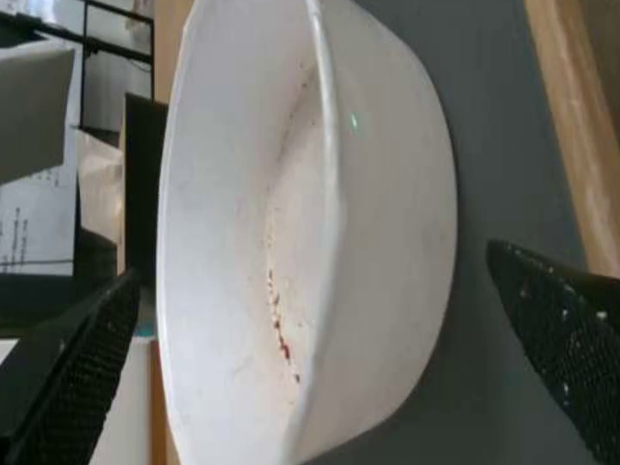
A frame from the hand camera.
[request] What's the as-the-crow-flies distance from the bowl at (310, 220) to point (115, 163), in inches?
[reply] 16.6 in
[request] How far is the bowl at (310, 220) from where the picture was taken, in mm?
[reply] 321 mm
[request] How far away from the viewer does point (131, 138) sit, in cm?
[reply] 62.5 cm
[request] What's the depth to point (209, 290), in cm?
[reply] 35.1 cm
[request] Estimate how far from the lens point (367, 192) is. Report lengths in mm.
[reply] 172 mm
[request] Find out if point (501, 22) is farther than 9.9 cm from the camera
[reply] Yes
